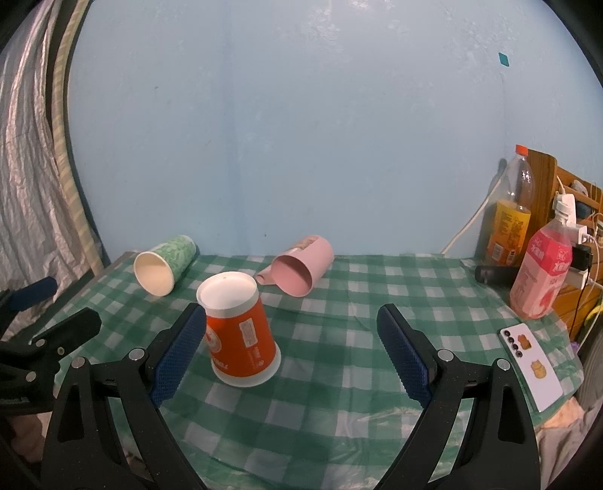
Q1. More than 30 centimeters between the camera and the spot at x=479, y=226?
A1. Yes

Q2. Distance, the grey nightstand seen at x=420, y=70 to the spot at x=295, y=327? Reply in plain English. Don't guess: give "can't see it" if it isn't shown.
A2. can't see it

Q3. Estimate how far the blue wall seen at x=286, y=132 lies from the spot at x=96, y=204 in the physical scene. Reply in plain English. Don't guess: give "can't see it" if it isn't shown.
A3. I get 56.9 centimeters.

Q4. Which of the spot at x=257, y=160 and the orange cup is at the greater distance from the camera? Reply in plain English. Don't guess: give "can't see it" if it isn't shown.
A4. The spot at x=257, y=160, by depth.

Q5. Measure the green checked tablecloth seen at x=332, y=339 to the spot at x=159, y=140, straight line. Reply in plain English. Don't guess: give "can't see it" if it isn't shown.
A5. Around 48.6 centimeters.

